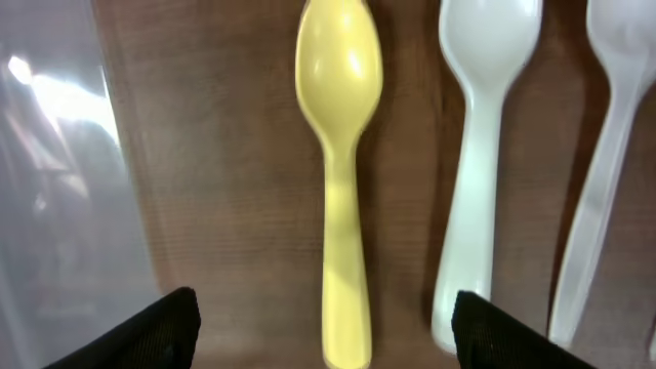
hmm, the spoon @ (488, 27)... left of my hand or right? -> Right
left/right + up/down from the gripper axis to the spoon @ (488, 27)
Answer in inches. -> Right 2.2 in and up 2.9 in
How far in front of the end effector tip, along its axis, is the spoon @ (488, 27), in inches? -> 2.2 in
